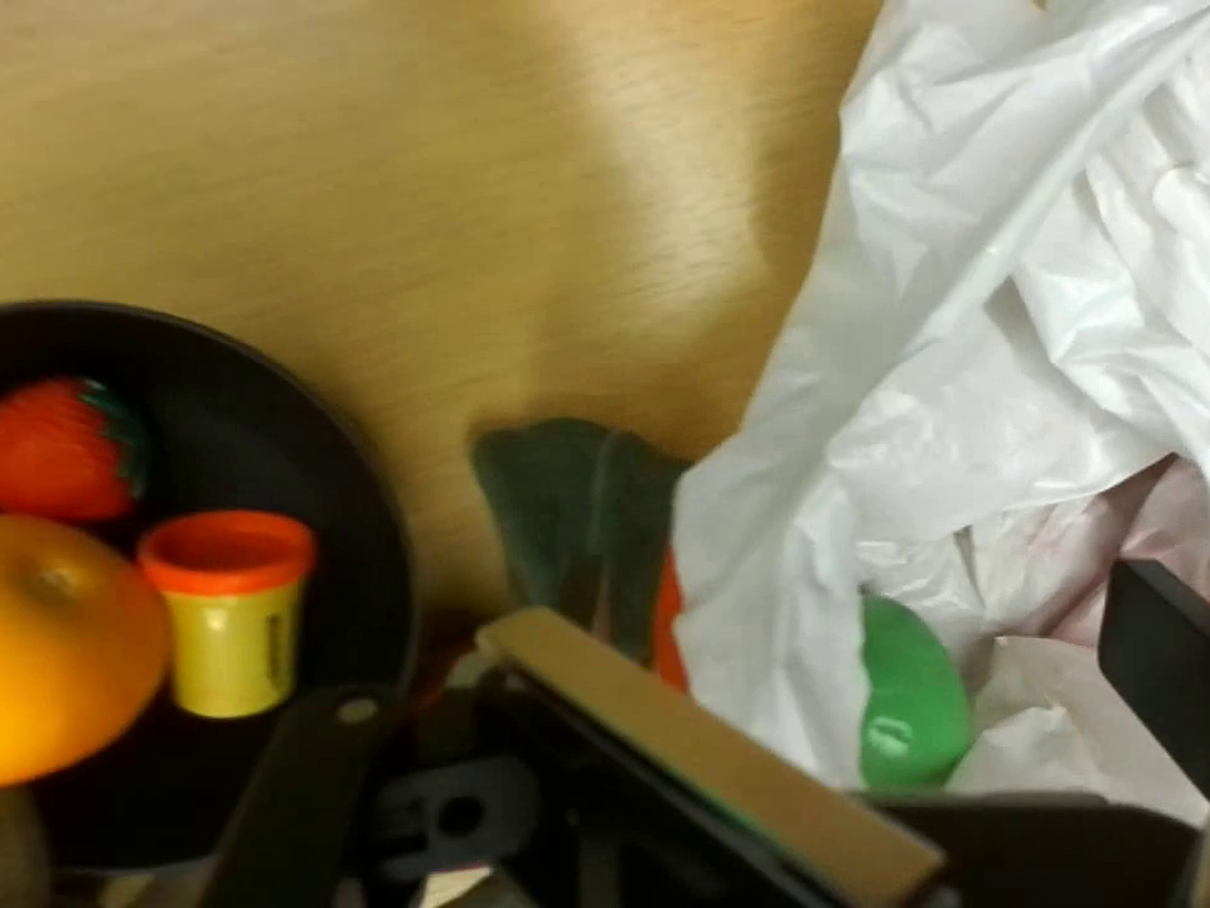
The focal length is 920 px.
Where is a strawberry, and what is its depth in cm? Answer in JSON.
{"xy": [51, 458], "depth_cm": 27.3}
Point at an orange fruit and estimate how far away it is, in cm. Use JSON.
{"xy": [22, 632], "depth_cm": 24.8}
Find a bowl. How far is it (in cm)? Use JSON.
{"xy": [257, 452], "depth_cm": 31.4}
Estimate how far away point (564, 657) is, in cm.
10.9
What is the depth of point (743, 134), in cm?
32.3
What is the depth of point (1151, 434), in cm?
30.6
